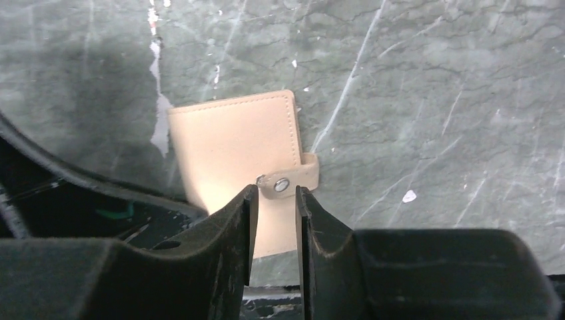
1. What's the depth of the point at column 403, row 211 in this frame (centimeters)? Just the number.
21
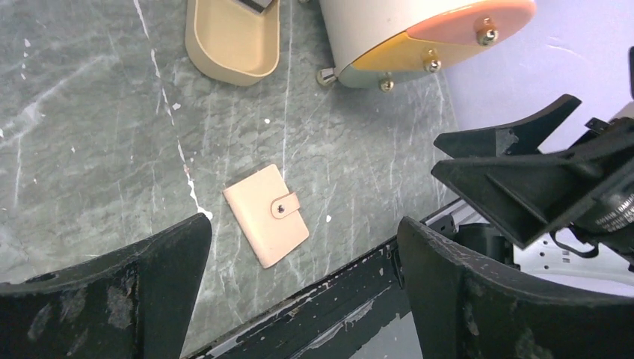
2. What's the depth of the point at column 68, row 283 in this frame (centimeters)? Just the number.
7
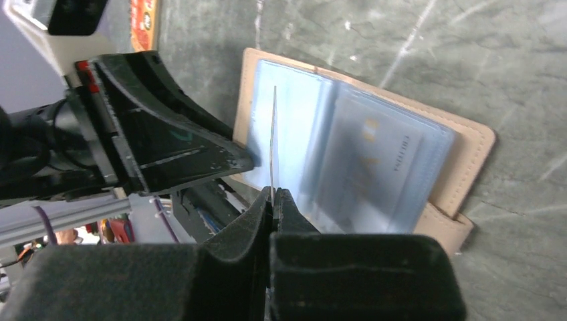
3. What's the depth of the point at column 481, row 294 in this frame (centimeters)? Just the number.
13
